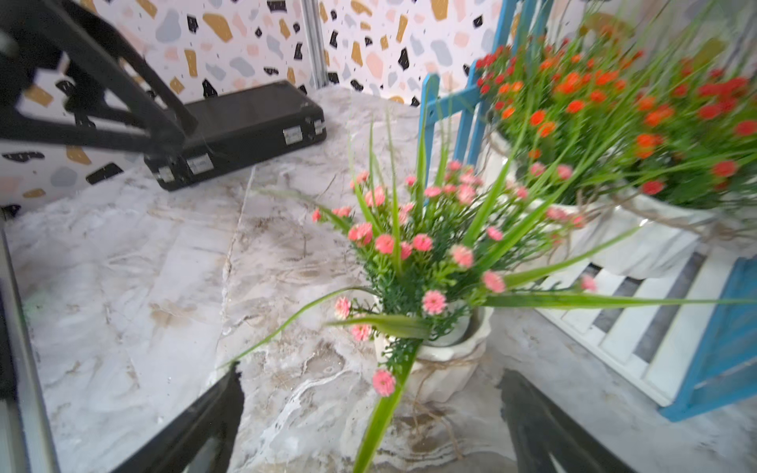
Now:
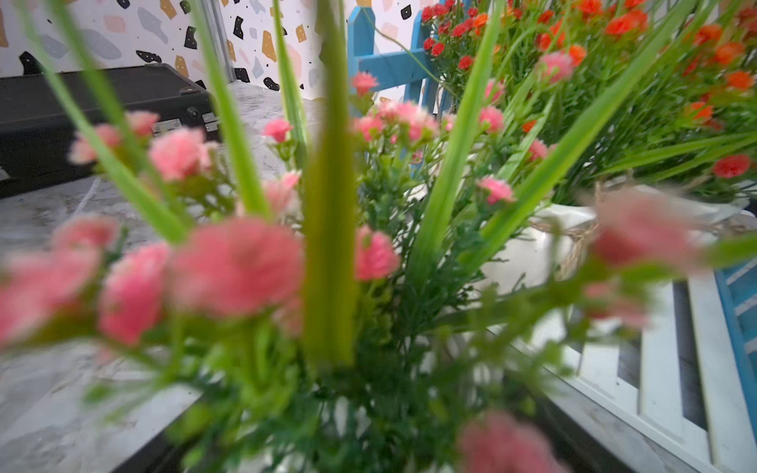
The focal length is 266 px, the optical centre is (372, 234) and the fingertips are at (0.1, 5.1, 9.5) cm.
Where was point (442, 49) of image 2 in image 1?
[487, 89]
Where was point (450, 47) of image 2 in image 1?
[494, 89]
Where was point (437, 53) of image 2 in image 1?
[484, 91]
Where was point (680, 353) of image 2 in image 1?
[655, 318]
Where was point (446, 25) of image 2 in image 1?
[491, 73]
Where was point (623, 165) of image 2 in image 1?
[593, 182]
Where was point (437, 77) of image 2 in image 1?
[486, 104]
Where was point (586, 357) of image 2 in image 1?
[572, 310]
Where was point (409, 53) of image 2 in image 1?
[464, 94]
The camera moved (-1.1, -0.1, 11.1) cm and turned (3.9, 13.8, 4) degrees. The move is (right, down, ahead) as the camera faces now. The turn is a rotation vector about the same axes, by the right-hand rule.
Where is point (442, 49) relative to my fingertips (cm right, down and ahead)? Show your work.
In image 1: (487, 89)
Lens distortion: small
Without the rotation = (487, 89) rotated by (-3.9, -13.8, -4) degrees = (406, 115)
Disparity in y = 115 - 49 = 66 px
Pixels from centre = 115 - 234 = -119 px
Depth = (focal length · move down - pixels from centre · move ahead) / disparity = (266 · (-0.1) - (-119) · 11.1) / 66 = (-26.6 - (-1320.9)) / 66 = 1294.3 / 66 = 19.6 cm
Right of the camera ≈ 5.1 cm
Down from the camera ≈ -12.8 cm
Offset = (right, down, depth) - fingertips = (5.1, -12.8, 19.6) - (0.1, 5.1, 9.5) = (5.0, -17.9, 10.1) cm
Between the fingers? no
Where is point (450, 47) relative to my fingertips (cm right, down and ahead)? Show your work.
In image 1: (494, 89)
Lens distortion: small
Without the rotation = (494, 89) rotated by (-3.9, -13.8, -4) degrees = (412, 116)
Disparity in y = 116 - 47 = 69 px
Pixels from centre = 116 - 234 = -118 px
Depth = (focal length · move down - pixels from centre · move ahead) / disparity = (266 · (-0.1) - (-118) · 11.1) / 69 = (-26.6 - (-1309.8)) / 69 = 1283.2 / 69 = 18.6 cm
Right of the camera ≈ 5.5 cm
Down from the camera ≈ -12.2 cm
Offset = (right, down, depth) - fingertips = (5.5, -12.2, 18.6) - (0.1, 5.1, 9.5) = (5.4, -17.3, 9.1) cm
Between the fingers? no
